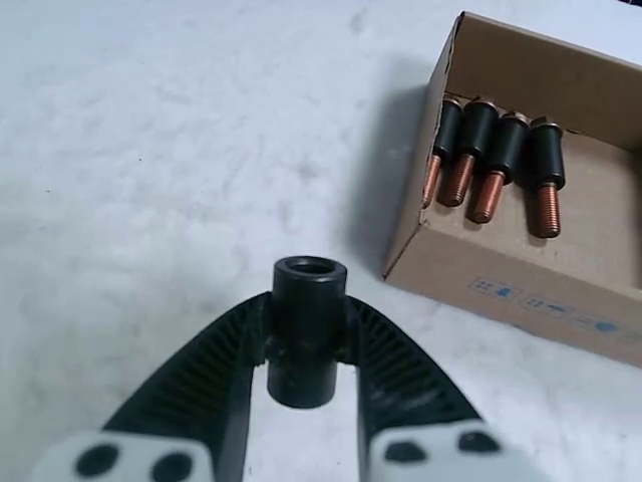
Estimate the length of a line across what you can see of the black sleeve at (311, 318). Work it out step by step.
True size ≈ 4.4 cm
Edge pixels: (311, 256), (311, 408)
Apparent size = 408 - 256 = 152 px
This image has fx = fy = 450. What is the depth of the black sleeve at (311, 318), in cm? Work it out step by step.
Depth = focal length · true size / apparent size = 450 · 4.4 / 152 = 13.0 cm
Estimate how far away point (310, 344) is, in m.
0.125
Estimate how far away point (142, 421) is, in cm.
8.3
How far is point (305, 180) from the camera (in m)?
0.237
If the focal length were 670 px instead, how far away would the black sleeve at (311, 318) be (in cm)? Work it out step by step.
Depth = focal length · true size / apparent size = 670 · 4.4 / 152 = 19.4 cm
